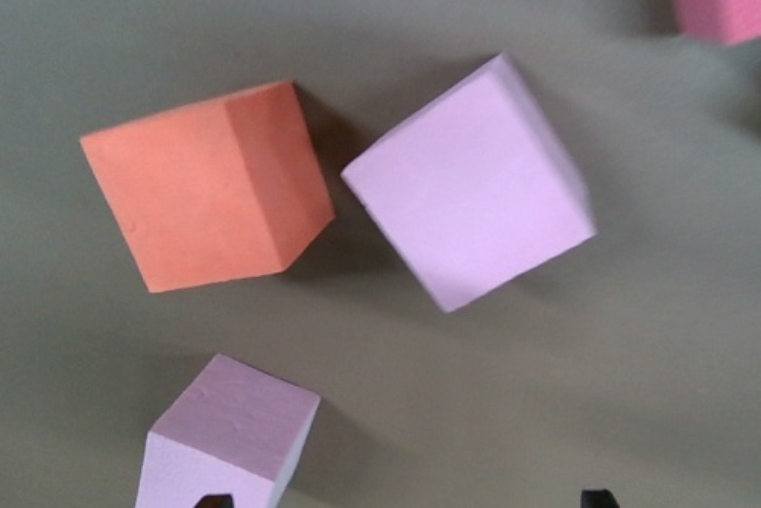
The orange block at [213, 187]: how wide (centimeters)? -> 7.9
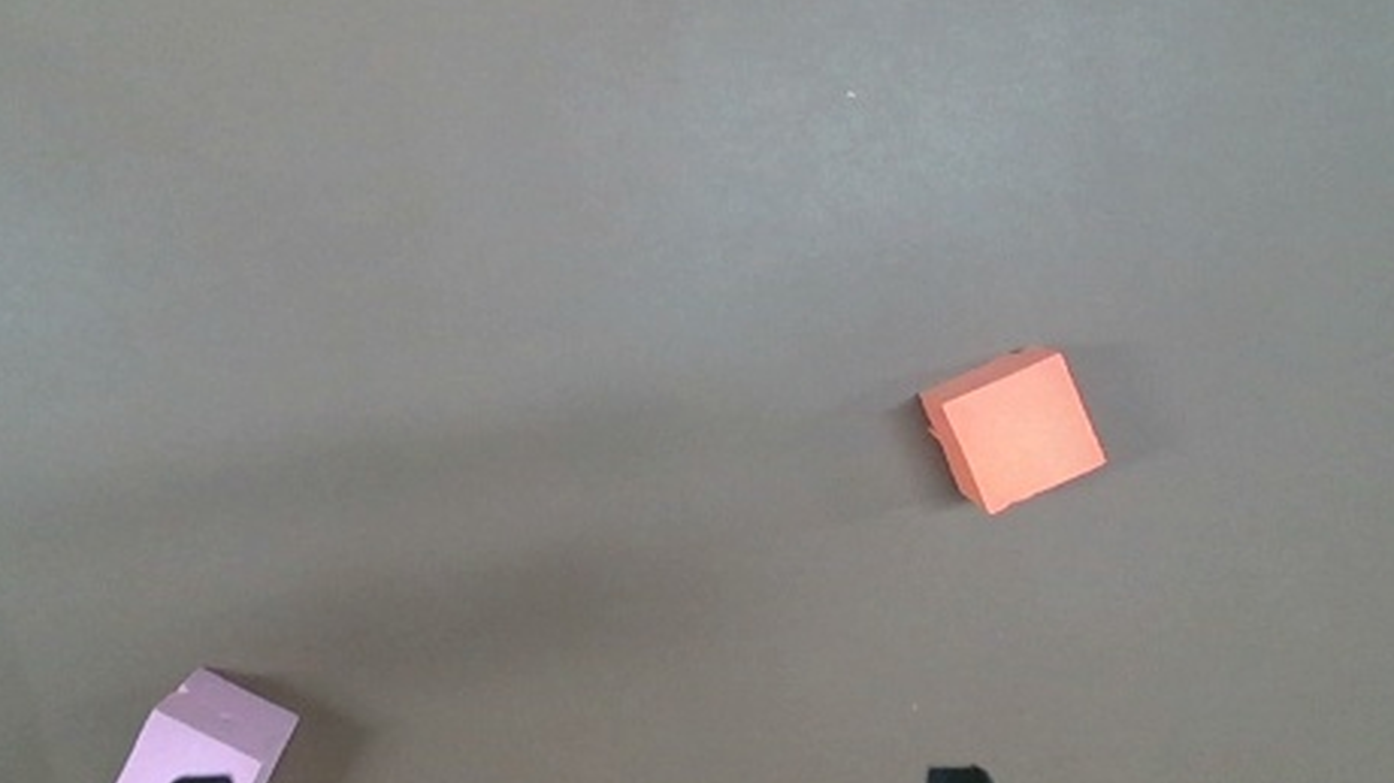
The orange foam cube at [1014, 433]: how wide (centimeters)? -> 7.0
